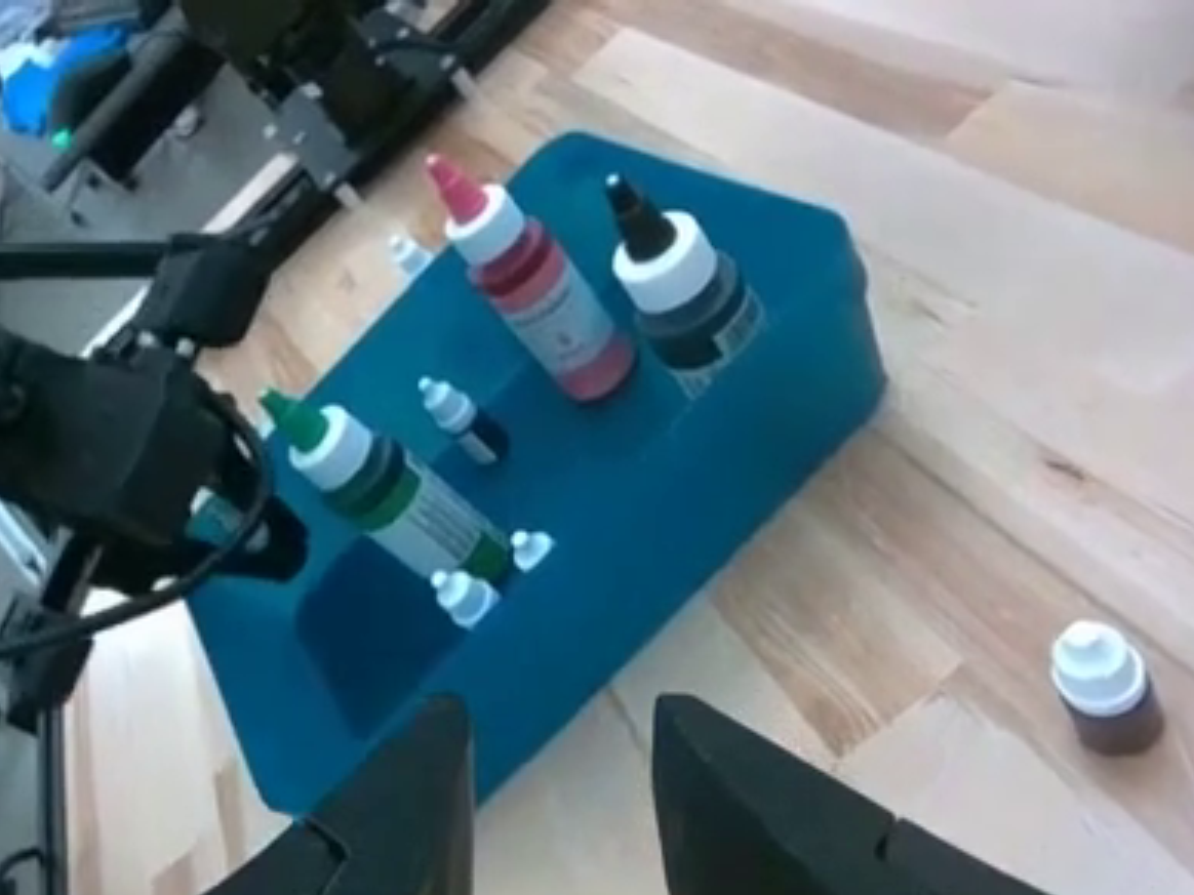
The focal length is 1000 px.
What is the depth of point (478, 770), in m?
0.337
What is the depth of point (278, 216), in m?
0.702
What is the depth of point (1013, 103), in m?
0.372
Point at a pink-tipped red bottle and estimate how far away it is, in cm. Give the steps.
Position in the image: (543, 296)
Endpoints: (430, 157), (618, 388)
Size in pixels = sqrt((618 - 430)^2 + (388 - 157)^2) = 298 px
Real size ≈ 11.8 cm
Depth = focal length * real size / size in pixels = 1000 * 11.8 / 298 = 39.6 cm
